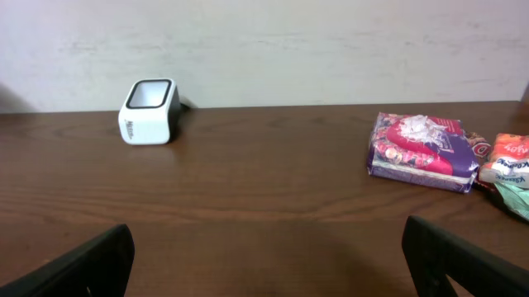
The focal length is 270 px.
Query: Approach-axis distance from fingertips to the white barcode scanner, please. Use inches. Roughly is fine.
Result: 14 inches.
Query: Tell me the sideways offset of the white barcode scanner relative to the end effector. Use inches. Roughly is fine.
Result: Left by 8 inches.
